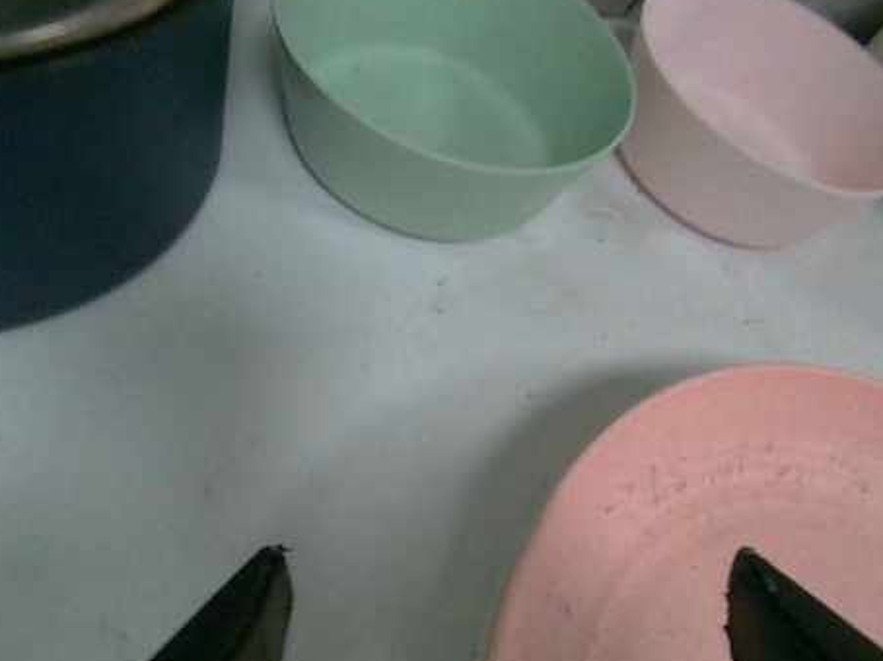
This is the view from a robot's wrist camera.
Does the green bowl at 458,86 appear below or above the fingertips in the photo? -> Above.
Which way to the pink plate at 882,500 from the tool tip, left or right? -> right
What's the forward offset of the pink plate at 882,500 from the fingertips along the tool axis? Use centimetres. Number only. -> 11
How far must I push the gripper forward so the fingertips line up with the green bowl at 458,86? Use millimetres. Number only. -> 236
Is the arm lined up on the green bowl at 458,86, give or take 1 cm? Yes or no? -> No.
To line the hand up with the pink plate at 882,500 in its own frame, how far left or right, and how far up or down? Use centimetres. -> 13 to the right / 8 down
